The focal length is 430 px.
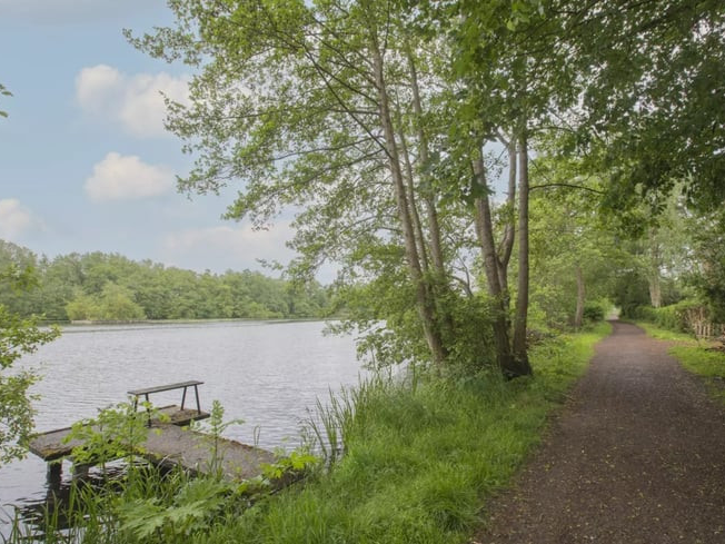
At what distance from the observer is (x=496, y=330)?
828 centimetres

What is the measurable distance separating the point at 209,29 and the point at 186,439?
7.11m

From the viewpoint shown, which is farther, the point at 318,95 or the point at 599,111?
the point at 318,95

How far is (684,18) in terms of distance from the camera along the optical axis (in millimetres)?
4325

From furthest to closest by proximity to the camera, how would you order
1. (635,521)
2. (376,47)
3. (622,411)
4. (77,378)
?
(77,378)
(376,47)
(622,411)
(635,521)

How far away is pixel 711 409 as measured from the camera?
20.2ft

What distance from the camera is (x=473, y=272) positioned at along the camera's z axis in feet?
34.0

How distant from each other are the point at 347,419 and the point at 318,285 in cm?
449

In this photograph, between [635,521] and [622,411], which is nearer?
[635,521]

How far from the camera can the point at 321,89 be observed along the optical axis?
8576 millimetres

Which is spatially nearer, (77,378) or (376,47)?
(376,47)

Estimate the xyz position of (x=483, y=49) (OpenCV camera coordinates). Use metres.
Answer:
(1.17, -2.14, 4.13)

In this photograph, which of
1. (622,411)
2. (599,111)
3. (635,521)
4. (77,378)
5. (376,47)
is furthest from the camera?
(77,378)

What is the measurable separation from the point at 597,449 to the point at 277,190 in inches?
288

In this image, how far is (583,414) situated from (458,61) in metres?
5.27

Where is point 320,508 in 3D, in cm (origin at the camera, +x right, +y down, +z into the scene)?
(-33, 189, 347)

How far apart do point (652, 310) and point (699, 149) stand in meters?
27.8

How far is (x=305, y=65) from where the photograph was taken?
8141mm

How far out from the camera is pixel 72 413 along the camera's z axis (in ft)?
43.5

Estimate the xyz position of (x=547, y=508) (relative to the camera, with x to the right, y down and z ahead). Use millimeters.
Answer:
(1524, 1946, 3498)

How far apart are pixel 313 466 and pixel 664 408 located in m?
5.39

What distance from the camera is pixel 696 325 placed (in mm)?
16233

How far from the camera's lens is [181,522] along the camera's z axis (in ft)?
9.96
